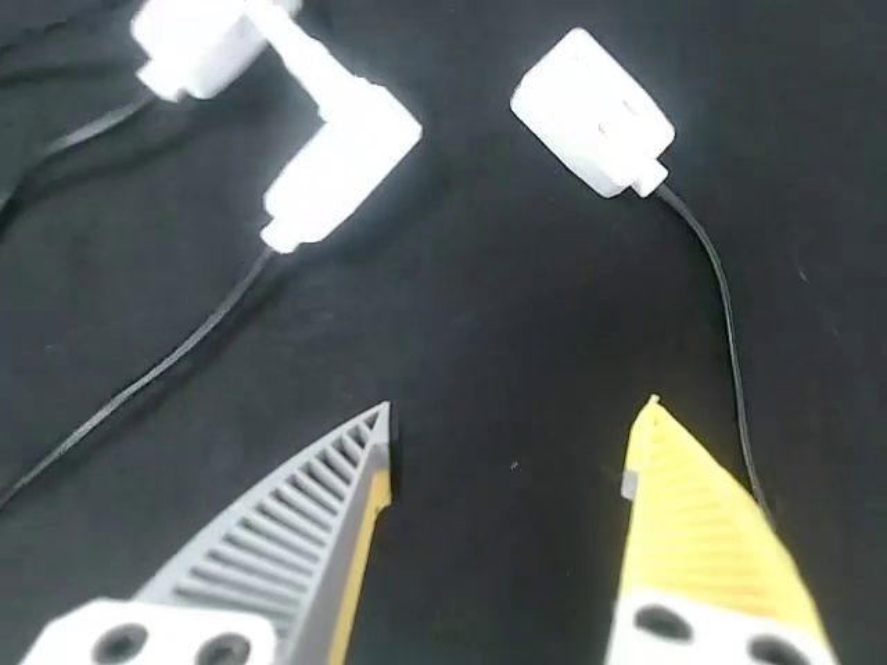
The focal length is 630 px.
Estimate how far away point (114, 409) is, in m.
0.204
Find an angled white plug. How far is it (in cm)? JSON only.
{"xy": [340, 155], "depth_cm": 18.7}
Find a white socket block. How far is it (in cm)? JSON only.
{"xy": [595, 94], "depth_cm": 20.8}
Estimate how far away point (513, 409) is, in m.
0.217
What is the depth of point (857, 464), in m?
0.229
